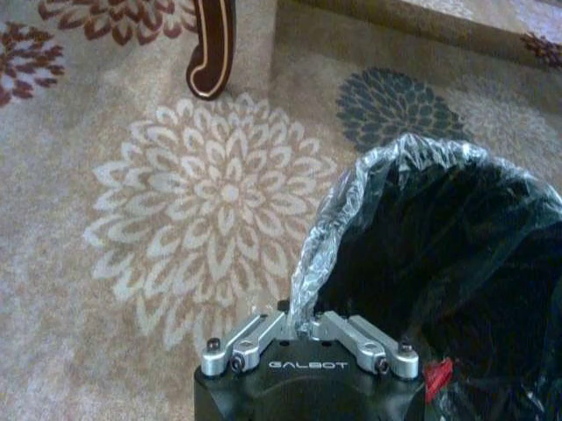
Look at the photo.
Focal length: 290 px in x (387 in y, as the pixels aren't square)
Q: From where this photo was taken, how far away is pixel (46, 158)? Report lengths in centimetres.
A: 46.8cm.
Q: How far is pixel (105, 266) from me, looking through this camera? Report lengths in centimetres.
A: 40.6cm.
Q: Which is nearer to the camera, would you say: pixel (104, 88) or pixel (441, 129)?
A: Pixel (104, 88).
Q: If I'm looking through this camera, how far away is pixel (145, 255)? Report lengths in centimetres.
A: 42.5cm.
